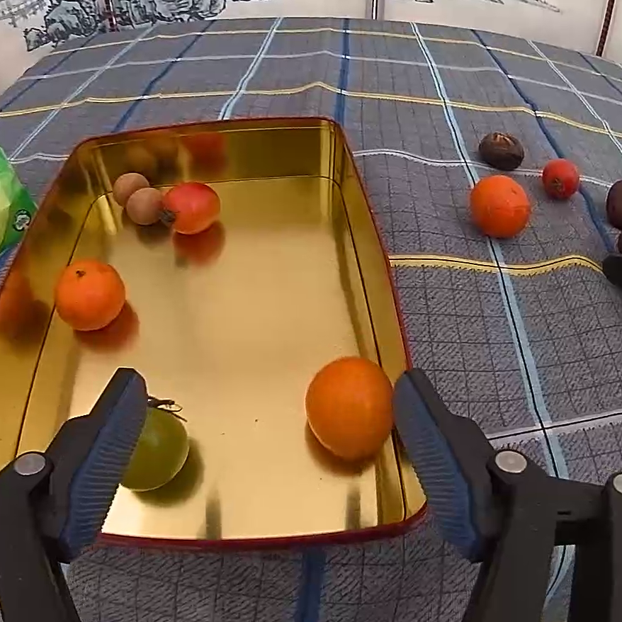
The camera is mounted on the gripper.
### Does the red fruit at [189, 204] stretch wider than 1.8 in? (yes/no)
no

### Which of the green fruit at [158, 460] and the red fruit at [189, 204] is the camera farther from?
the red fruit

